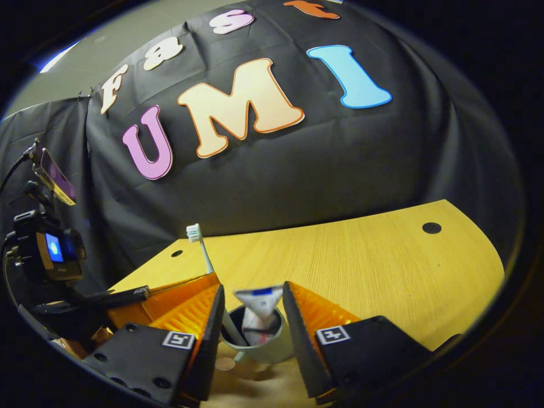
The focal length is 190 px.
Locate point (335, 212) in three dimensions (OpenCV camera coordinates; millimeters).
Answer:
(192, 29, 527)

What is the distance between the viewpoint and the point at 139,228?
63.7 cm

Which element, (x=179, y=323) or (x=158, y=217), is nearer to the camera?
(x=179, y=323)

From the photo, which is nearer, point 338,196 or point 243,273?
point 243,273

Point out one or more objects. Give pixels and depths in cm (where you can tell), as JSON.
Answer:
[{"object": "light cup", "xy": [259, 351]}, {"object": "toothbrush", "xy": [203, 249]}, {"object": "wooden desktop", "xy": [370, 266], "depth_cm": 26.6}, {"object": "white toothpaste tube", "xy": [259, 309]}]

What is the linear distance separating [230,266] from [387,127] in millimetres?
610

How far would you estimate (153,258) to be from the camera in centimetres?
58.9

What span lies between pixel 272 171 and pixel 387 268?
41.0 cm

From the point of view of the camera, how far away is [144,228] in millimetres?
640

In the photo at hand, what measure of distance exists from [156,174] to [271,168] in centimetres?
42.4

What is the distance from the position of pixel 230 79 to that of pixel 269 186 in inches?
16.21

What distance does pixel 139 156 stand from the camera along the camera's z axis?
1.793 feet

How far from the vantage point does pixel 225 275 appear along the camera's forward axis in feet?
1.250

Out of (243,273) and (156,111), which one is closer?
(243,273)

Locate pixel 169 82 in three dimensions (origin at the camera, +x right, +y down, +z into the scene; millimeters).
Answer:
(-350, -512, 435)

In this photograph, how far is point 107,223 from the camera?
1.997 feet

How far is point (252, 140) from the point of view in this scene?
493 mm

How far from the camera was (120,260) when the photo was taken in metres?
0.616
